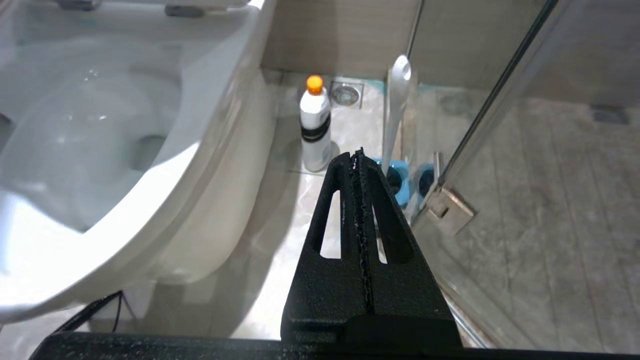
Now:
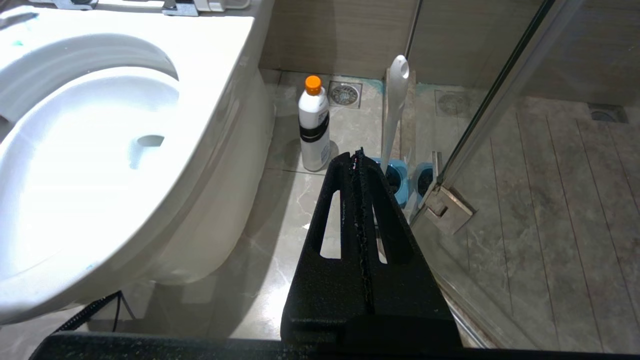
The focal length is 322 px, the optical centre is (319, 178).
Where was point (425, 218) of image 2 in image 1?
[426, 219]
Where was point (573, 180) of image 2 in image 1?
[574, 181]
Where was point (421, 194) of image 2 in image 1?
[422, 195]
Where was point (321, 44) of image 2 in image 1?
[322, 45]
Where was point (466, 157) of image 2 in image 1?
[467, 158]
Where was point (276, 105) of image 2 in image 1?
[278, 105]
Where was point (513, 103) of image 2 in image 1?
[515, 104]
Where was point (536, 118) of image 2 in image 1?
[538, 119]
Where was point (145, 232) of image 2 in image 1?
[147, 232]
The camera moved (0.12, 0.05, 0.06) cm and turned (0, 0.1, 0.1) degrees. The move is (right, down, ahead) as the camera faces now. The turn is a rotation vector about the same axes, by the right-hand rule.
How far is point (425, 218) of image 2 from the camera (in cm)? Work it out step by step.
Same point in image 1: (426, 219)
Lens distortion: small
Without the rotation = (426, 219) rotated by (0, -0.1, -0.1) degrees = (425, 219)
Disparity in y = 219 − 218 = 1 px, too small to triangulate
Depth by eye ≈ 50.8 cm
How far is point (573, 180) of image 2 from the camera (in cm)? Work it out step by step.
Same point in image 1: (574, 181)
Lens distortion: small
Without the rotation = (574, 181) rotated by (0, -0.1, -0.1) degrees = (573, 181)
Disparity in y = 181 − 180 = 1 px, too small to triangulate
Depth by eye ≈ 28.1 cm
